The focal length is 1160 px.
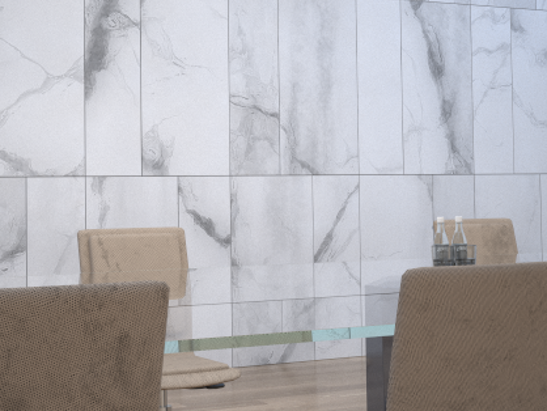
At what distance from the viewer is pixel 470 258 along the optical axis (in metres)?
4.05

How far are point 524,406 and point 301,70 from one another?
18.2 feet

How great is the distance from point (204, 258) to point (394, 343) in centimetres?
522

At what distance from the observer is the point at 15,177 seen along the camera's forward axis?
691cm

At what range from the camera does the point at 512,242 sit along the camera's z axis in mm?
5950

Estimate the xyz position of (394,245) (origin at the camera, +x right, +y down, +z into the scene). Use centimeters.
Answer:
(85, 28, 823)

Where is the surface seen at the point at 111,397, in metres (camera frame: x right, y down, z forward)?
(-0.28, 0.33, 2.04)

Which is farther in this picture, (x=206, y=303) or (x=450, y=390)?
(x=206, y=303)

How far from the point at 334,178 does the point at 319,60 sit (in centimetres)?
81

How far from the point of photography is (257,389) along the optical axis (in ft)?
22.3

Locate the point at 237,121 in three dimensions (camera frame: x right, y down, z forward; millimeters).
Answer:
(-238, -558, 7628)

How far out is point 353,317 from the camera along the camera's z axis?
2888 millimetres

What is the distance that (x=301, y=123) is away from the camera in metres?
7.87

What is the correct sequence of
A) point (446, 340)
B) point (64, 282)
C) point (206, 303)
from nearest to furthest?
1. point (446, 340)
2. point (206, 303)
3. point (64, 282)

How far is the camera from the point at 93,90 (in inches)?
281

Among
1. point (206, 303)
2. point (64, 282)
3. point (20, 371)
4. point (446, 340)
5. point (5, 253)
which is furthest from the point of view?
point (5, 253)

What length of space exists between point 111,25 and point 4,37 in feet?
2.28

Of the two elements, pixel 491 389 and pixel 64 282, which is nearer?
pixel 491 389

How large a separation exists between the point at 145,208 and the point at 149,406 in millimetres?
5267

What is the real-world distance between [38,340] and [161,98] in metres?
5.51

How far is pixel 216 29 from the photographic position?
7.55 meters

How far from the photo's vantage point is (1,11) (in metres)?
6.86

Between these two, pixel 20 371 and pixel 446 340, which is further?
pixel 446 340
